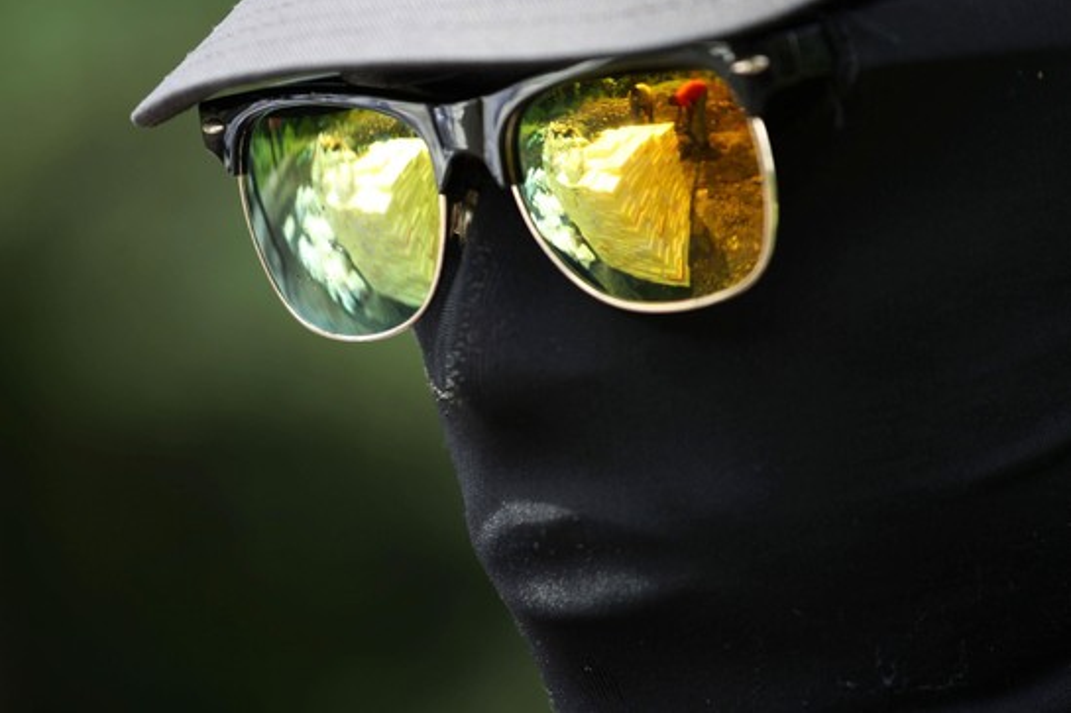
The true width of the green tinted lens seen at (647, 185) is 48 mm.
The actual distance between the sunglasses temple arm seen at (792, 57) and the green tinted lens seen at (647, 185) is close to 47 mm.
